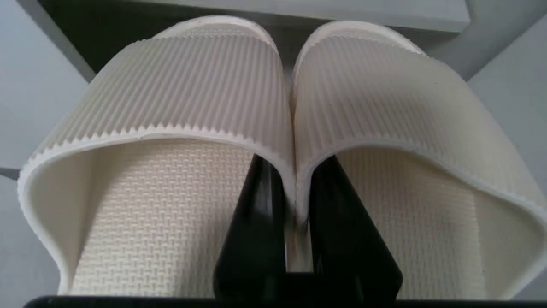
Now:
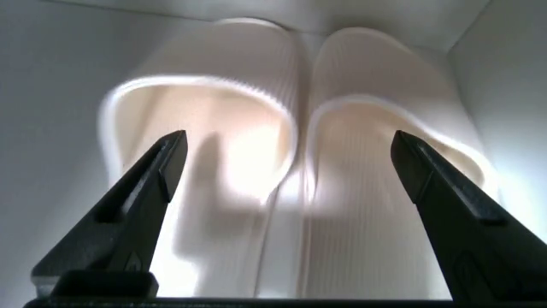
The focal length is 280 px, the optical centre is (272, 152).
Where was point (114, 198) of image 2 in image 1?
on the gripper
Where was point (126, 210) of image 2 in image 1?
on the gripper
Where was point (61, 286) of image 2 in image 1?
on the gripper
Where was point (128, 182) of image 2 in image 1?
on the gripper
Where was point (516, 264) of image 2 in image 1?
on the gripper
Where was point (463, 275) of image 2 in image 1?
on the gripper
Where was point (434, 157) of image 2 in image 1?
on the gripper
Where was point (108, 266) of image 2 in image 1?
on the gripper
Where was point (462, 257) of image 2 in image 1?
on the gripper
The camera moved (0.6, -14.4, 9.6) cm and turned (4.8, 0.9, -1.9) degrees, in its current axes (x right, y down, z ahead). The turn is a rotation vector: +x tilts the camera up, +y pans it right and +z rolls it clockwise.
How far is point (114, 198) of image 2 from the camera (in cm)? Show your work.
In image 1: it moves with the camera, so can't triangulate
Depth by eye ≈ 7.9 cm
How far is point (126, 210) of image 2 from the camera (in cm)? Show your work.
In image 1: it moves with the camera, so can't triangulate
Depth by eye ≈ 7.9 cm
